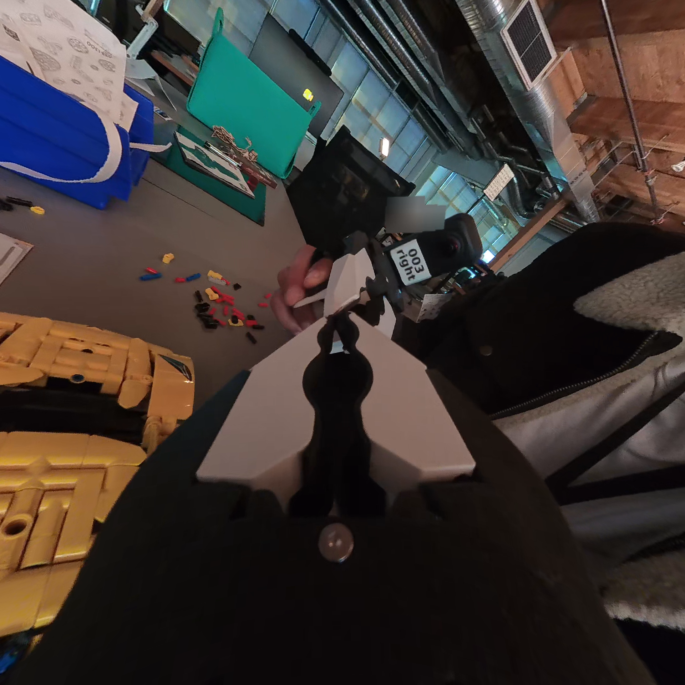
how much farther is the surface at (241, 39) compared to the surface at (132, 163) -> Depth difference is 457.7 centimetres.
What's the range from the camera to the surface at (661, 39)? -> Around 231.2 centimetres.
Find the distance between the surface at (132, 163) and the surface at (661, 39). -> Approximately 408.5 centimetres.
